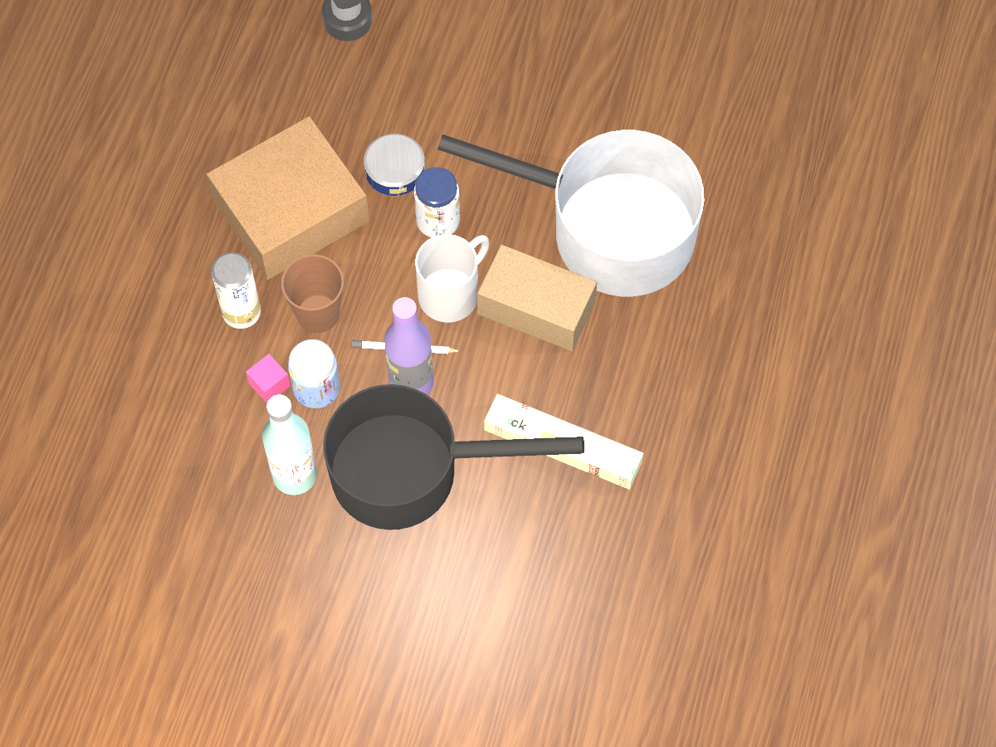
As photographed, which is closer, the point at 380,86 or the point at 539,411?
the point at 539,411

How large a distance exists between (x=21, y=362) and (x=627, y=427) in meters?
0.83

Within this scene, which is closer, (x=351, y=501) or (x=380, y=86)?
(x=351, y=501)

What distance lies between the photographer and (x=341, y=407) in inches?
117.56

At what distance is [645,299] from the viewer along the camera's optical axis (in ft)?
10.34

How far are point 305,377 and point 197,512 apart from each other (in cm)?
23.2

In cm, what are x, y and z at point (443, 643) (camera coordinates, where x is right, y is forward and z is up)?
(-7.0, 295.5, -34.8)

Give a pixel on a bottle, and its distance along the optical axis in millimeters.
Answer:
[408,349], 2951 millimeters

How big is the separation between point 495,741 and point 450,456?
390 millimetres

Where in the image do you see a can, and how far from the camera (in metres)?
(393,164), 3.199 metres

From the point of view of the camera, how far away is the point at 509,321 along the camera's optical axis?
3121 millimetres

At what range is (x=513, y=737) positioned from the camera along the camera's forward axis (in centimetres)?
290.5

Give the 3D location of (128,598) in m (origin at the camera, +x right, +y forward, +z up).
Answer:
(-0.480, 2.981, -0.291)

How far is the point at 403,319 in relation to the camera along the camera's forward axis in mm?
2888

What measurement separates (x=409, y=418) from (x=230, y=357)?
26.2 centimetres

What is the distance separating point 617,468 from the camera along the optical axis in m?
3.02

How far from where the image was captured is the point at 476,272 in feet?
10.08

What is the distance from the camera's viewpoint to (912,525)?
3018 mm
